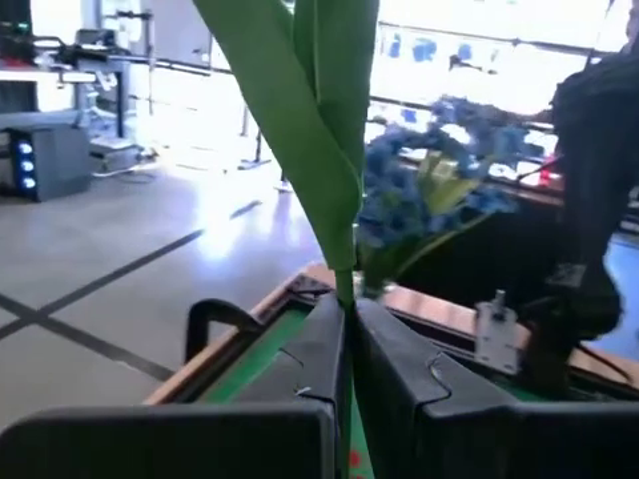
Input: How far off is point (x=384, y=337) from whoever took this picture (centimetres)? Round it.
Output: 8 centimetres.
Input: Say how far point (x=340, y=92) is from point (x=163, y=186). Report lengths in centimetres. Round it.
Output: 383 centimetres.
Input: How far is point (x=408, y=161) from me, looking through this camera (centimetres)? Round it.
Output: 39 centimetres.
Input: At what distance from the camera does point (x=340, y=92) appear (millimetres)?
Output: 93 millimetres.
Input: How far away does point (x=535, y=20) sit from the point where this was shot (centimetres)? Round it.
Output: 361 centimetres.
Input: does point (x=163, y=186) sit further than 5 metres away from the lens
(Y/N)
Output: N.
